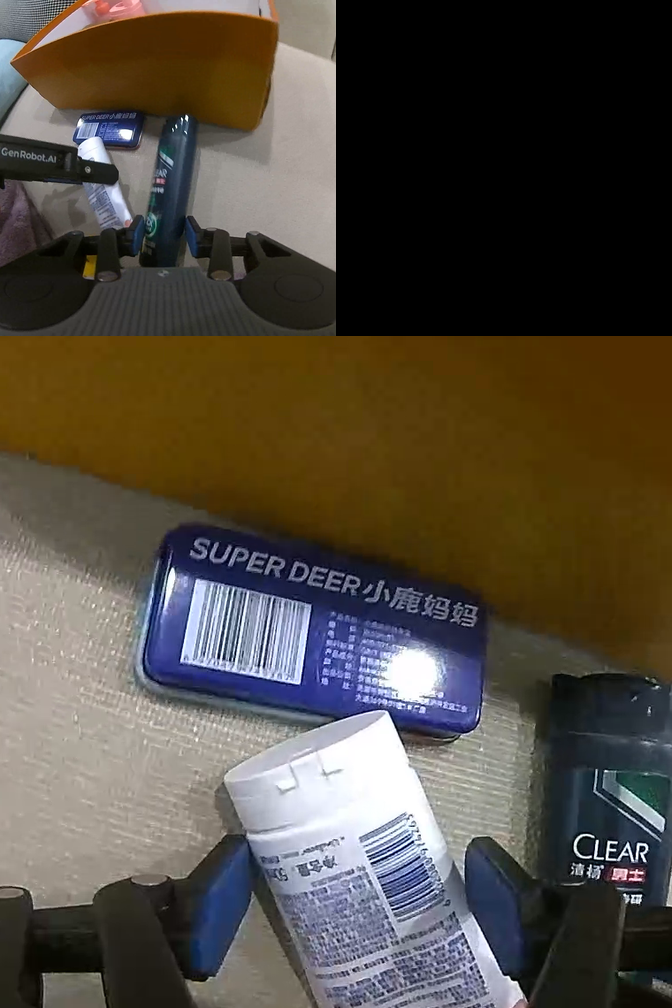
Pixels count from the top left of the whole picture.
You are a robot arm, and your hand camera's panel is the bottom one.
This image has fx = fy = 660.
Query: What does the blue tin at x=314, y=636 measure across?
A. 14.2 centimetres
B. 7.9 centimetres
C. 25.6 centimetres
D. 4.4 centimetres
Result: D.
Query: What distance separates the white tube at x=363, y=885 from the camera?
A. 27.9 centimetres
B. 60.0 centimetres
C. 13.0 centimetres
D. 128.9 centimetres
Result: C.
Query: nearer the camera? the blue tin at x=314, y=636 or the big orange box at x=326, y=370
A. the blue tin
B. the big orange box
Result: B.
